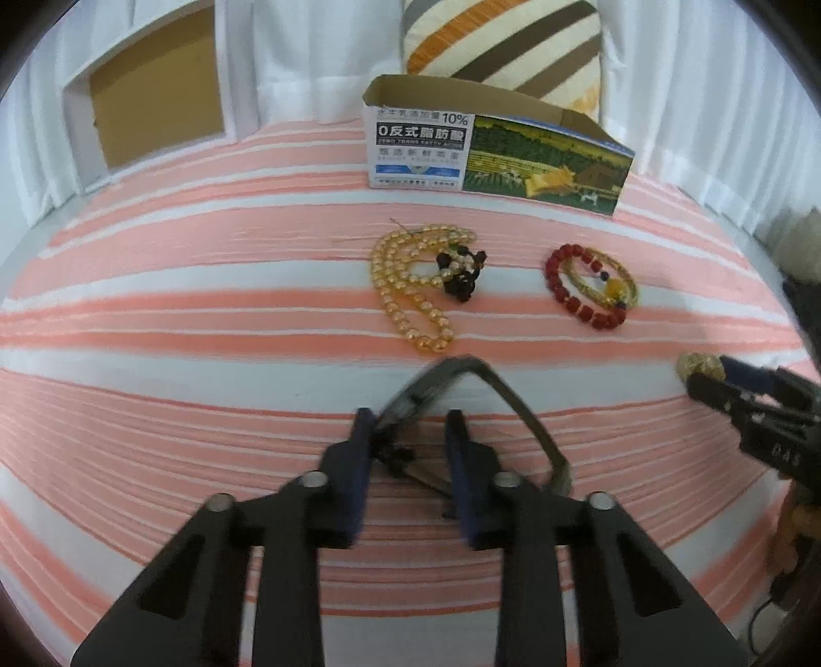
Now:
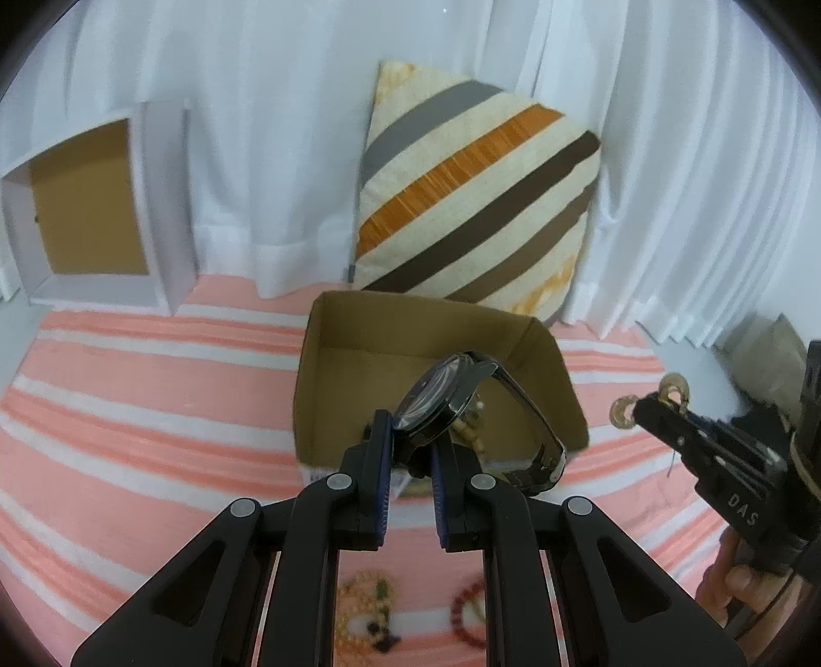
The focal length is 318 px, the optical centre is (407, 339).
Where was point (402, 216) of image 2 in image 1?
[440, 46]
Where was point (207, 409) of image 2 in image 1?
[272, 165]
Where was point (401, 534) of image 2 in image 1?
[471, 211]
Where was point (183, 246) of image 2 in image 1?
[249, 94]
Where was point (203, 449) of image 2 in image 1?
[265, 180]
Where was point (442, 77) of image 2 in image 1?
out of view
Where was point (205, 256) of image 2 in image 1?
[267, 109]
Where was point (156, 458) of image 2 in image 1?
[212, 195]
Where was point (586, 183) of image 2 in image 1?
[591, 34]
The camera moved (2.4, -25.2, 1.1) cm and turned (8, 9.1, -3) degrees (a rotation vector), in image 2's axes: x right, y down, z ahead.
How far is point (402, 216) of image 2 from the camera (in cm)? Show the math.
Same point in image 1: (440, 46)
Lens distortion: too large to triangulate
Estimated depth ≈ 39.5 cm
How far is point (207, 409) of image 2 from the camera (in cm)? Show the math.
Same point in image 1: (272, 165)
Lens distortion: too large to triangulate
Estimated depth ≈ 29.9 cm
